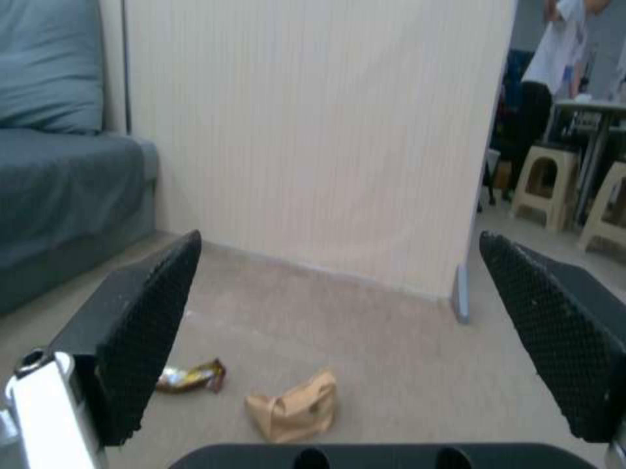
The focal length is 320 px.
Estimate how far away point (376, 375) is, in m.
0.80
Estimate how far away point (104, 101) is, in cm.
123.6
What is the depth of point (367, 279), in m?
1.24
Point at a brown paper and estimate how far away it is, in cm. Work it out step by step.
Pixel: (303, 412)
Edge pixels: (256, 424), (336, 396)
Apparent span = √((336 − 256)² + (424 − 396)²) = 85 px
True span ≈ 16.2 cm
Distance = focal length × true span / apparent span = 320 × 16.2 / 85 = 61.0 cm
